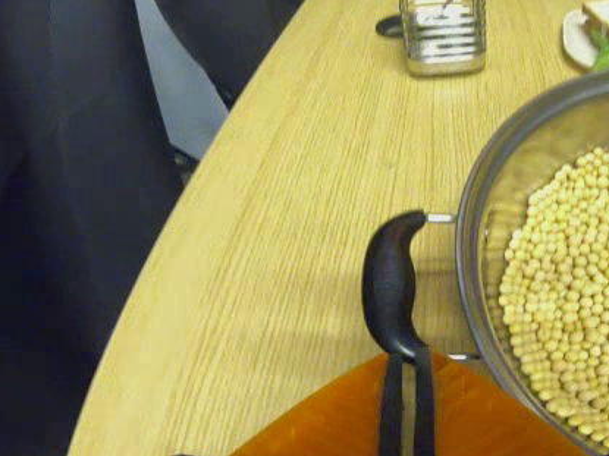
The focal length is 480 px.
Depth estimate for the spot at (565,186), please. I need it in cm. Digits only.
21.3

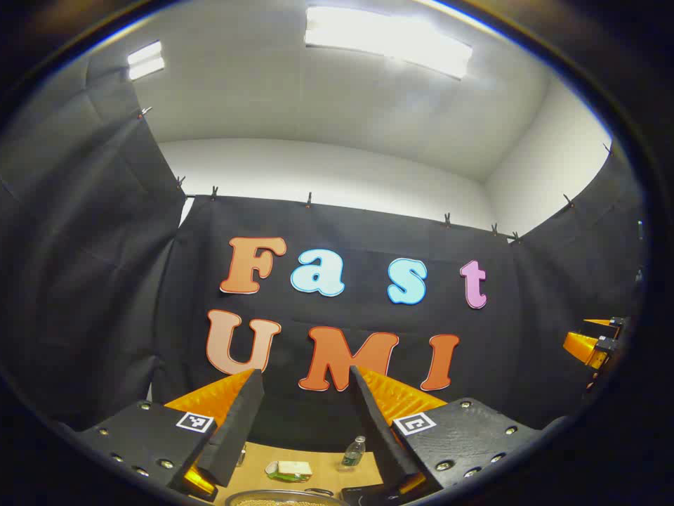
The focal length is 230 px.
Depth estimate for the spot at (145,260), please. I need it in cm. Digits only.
68.1

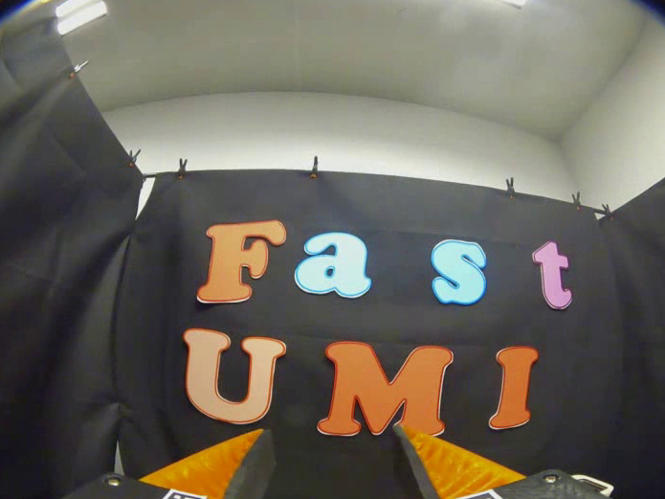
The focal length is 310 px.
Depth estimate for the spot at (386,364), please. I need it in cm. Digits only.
71.4

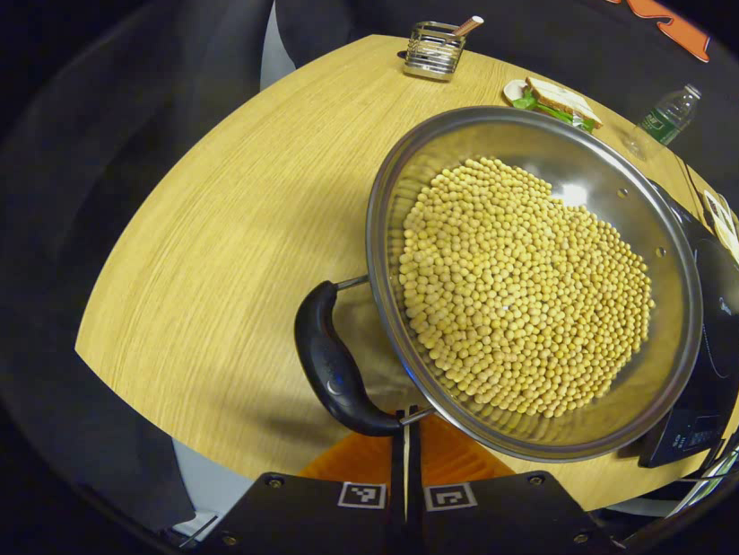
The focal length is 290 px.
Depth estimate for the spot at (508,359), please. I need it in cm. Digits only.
14.0

